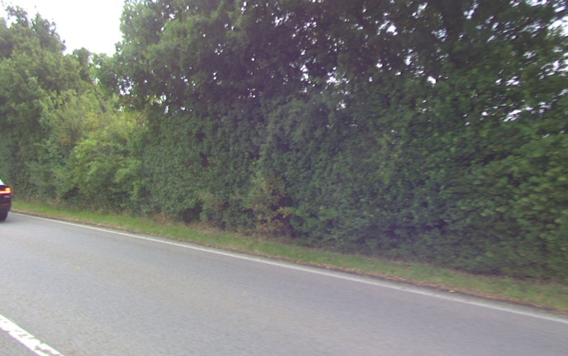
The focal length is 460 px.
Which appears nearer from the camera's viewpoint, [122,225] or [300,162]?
[300,162]

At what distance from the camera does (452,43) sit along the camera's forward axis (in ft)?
23.0

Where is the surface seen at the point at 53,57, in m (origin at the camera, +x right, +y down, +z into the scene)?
(-9.31, -4.74, 18.76)

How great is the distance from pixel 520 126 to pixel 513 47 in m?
1.15

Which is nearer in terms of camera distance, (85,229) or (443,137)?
(443,137)

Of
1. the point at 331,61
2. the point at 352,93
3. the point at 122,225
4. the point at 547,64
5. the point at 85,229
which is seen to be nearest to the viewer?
the point at 547,64

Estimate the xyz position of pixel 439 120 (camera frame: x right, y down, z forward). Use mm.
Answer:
(2533, -909, 7407)

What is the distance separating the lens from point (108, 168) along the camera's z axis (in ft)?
49.4

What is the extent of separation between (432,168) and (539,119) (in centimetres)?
181

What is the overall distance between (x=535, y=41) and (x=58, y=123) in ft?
51.4

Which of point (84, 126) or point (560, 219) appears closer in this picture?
point (560, 219)

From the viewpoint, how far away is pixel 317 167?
9.43m

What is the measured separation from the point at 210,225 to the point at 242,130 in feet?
8.40

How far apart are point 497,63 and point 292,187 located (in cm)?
467

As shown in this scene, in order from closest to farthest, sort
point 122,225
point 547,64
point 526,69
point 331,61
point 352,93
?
point 547,64 → point 526,69 → point 352,93 → point 331,61 → point 122,225

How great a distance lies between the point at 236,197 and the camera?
1097 centimetres

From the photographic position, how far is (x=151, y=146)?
13.3 m

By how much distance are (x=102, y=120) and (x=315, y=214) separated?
9.47 metres

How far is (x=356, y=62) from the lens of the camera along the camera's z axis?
8224 millimetres

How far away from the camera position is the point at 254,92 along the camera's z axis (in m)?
11.4

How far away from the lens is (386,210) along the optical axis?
27.3 ft

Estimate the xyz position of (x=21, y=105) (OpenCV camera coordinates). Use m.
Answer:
(-9.90, -2.67, 17.58)

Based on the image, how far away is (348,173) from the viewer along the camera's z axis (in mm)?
8742
